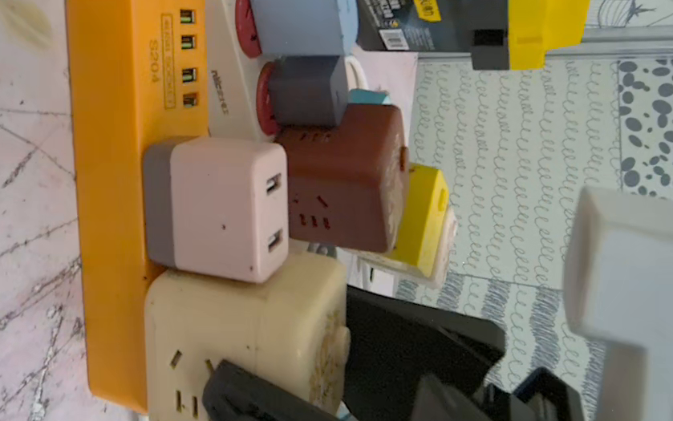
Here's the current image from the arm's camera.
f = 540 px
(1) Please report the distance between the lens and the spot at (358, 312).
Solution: about 22.2 cm
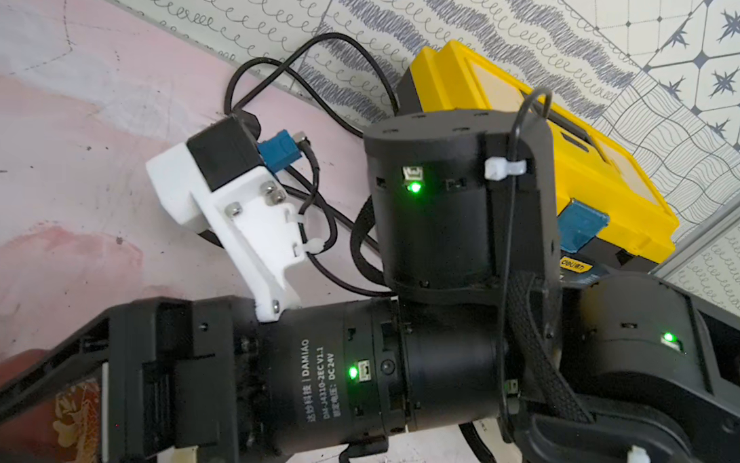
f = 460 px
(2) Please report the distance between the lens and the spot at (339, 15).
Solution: about 56.4 cm
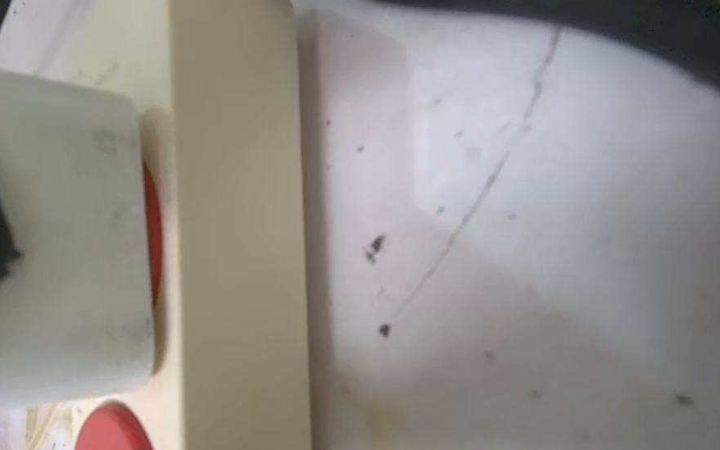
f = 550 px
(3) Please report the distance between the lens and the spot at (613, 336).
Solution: about 8.1 cm
